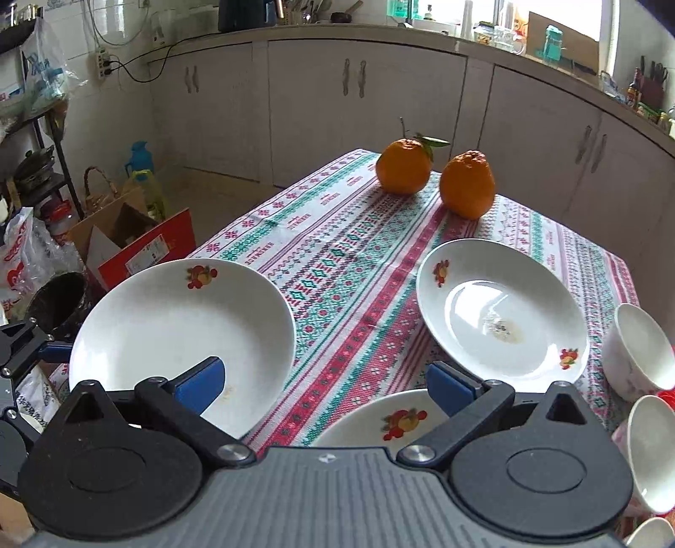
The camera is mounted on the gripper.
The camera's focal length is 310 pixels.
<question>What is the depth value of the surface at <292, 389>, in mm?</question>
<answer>221 millimeters.</answer>
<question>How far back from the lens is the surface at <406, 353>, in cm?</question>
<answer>24.7 centimeters.</answer>
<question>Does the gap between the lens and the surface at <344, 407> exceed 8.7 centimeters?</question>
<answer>Yes.</answer>
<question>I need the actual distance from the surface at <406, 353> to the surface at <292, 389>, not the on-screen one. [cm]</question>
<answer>9.5 centimeters.</answer>
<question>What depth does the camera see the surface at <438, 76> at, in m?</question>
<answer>0.793 meters.</answer>
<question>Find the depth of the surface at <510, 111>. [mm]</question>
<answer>747 millimeters.</answer>
